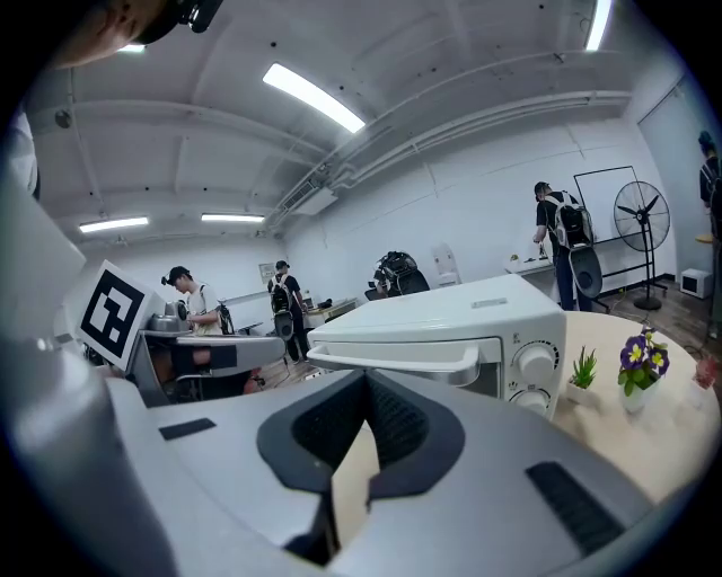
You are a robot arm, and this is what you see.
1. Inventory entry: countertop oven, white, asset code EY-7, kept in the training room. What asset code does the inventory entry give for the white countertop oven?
Asset code EY-7
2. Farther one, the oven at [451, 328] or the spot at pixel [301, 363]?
The spot at pixel [301, 363].
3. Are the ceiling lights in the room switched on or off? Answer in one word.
On
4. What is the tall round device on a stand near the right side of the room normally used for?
It is a fan, used to move air and keep people cool.
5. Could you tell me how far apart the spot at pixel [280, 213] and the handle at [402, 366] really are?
438 centimetres.
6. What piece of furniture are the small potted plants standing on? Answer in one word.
Table
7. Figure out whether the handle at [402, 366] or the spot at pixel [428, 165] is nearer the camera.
The handle at [402, 366].
